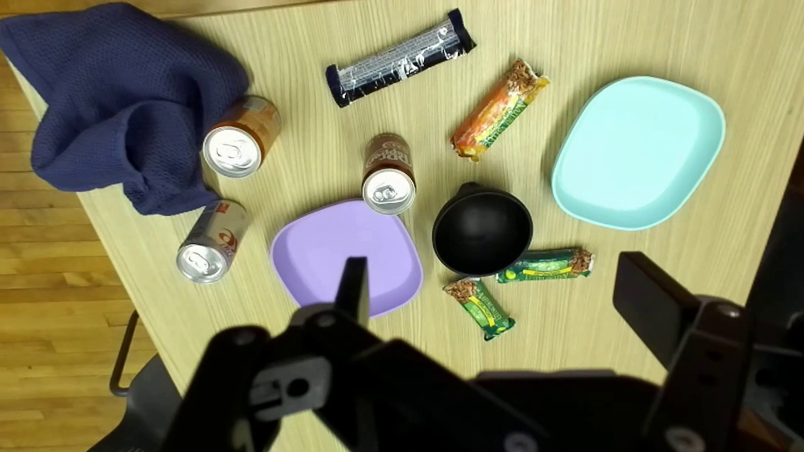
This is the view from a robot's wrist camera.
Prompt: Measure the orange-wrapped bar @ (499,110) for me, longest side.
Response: About 11.9 centimetres.

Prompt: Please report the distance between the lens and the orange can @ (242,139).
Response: About 43.5 centimetres.

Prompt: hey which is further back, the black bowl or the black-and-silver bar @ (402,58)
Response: The black bowl.

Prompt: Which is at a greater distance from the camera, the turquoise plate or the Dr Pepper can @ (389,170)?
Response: The turquoise plate.

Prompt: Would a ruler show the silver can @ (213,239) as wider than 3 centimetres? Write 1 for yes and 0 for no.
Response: 1

